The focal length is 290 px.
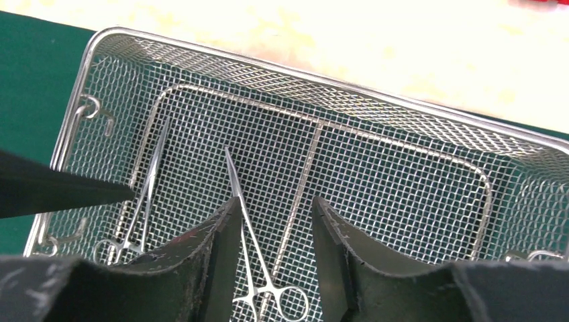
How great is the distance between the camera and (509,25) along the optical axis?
0.243m

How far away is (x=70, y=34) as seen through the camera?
29.9cm

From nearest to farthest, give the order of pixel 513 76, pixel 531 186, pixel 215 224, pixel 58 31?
pixel 215 224
pixel 531 186
pixel 513 76
pixel 58 31

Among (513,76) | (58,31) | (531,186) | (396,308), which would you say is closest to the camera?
(396,308)

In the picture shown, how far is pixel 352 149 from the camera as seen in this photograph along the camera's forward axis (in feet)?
0.824

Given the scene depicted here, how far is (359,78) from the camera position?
0.256 meters

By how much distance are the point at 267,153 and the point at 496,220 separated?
0.650 feet

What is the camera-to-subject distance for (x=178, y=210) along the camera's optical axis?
0.273 m

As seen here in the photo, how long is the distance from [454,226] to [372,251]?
199 millimetres

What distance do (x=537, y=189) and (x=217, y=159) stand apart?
259 millimetres

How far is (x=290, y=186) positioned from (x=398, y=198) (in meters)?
0.093

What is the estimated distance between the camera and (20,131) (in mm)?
300

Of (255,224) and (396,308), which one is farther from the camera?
(255,224)

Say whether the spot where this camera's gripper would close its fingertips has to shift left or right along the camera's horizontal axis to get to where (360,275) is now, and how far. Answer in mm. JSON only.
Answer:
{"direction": "right", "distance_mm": 21}

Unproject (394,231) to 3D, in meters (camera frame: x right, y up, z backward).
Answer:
(0.093, -0.058, -0.245)

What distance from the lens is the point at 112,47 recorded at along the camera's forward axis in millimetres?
228

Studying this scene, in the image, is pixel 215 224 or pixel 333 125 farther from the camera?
pixel 333 125

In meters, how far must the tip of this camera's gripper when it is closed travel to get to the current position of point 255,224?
0.119

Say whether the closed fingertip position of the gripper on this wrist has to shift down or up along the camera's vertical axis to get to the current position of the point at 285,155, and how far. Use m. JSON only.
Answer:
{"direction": "up", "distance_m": 0.027}

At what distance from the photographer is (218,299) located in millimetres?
95

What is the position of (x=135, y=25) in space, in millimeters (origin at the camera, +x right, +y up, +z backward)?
(-152, 140, -291)

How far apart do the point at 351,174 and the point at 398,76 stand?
3.72 inches

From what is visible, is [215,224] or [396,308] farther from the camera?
[215,224]

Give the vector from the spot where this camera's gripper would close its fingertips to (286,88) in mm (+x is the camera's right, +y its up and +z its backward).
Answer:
(5, 81, -86)

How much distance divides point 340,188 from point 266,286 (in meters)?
0.108

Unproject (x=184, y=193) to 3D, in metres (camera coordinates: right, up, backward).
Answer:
(-0.093, -0.028, -0.271)

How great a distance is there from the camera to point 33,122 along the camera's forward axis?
0.979ft
